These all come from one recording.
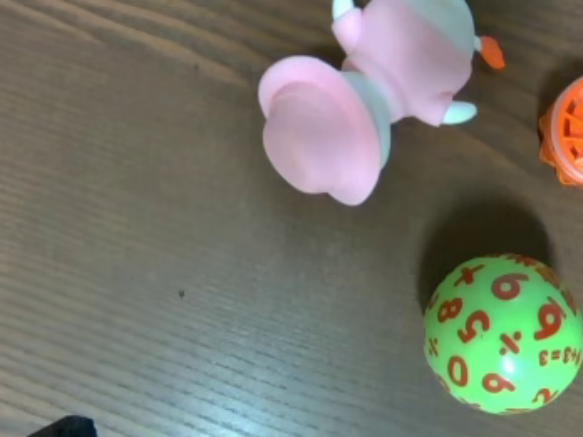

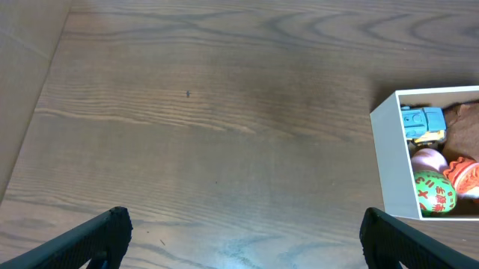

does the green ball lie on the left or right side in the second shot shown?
Right.
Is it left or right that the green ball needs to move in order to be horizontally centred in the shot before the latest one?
Left.
